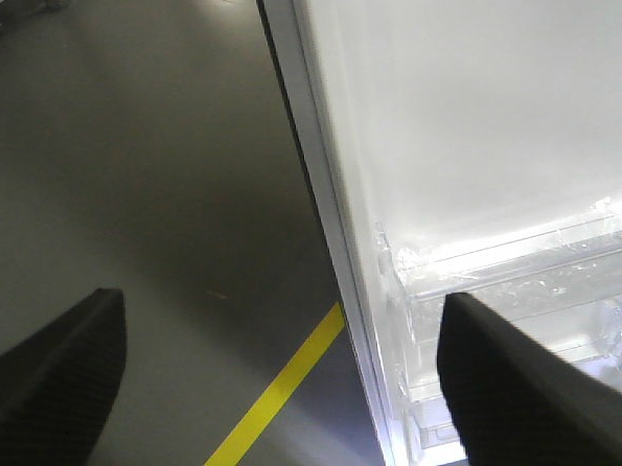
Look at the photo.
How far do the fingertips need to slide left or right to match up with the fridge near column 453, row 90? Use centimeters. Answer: My estimate is 14.5 cm right.
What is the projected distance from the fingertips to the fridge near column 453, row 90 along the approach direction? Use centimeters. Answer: That'd be 33.4 cm.
